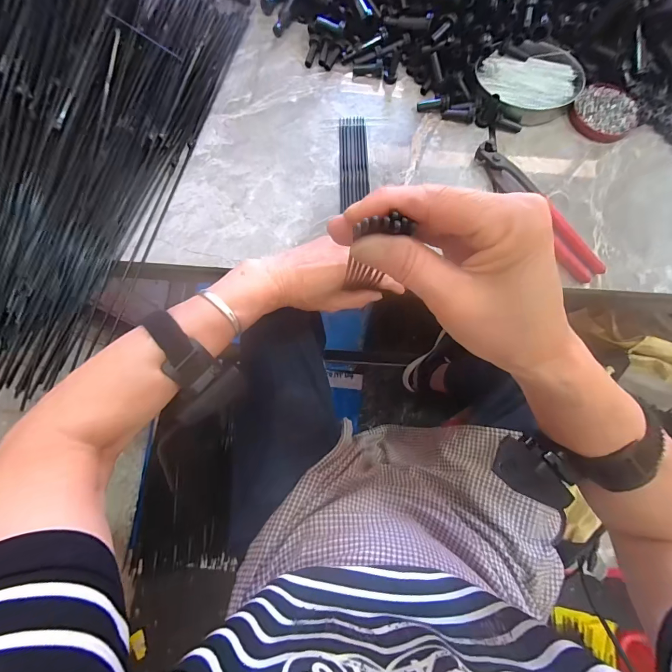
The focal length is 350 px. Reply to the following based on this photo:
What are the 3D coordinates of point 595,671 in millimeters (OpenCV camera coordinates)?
(154, 199, 207)

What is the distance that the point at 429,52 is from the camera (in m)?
0.435

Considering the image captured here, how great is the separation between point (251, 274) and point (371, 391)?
83.4cm

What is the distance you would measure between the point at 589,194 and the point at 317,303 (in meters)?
0.364

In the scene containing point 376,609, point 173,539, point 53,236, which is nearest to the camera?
point 376,609

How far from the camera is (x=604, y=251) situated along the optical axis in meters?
0.408

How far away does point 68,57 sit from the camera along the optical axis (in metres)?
0.374

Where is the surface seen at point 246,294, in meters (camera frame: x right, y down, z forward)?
(-0.081, -0.038, 0.316)

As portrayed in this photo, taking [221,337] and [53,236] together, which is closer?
[221,337]

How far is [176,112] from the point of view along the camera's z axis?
415mm

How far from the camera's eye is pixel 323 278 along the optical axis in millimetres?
339

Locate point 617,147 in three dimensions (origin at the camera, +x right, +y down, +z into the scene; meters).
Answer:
(0.354, -0.238, 0.439)

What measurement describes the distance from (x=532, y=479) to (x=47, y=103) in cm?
56.7

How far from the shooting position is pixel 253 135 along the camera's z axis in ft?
1.414

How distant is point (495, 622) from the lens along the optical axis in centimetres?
26.5

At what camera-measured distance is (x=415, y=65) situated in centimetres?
44.6

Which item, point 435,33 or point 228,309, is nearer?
point 228,309

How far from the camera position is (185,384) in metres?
0.300

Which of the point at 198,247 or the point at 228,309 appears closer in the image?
the point at 228,309

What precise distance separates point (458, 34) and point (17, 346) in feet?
1.996

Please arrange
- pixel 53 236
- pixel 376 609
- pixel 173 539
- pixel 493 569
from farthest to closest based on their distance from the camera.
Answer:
pixel 173 539 → pixel 493 569 → pixel 53 236 → pixel 376 609

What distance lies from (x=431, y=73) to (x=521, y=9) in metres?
0.122

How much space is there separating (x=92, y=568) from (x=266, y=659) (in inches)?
4.72
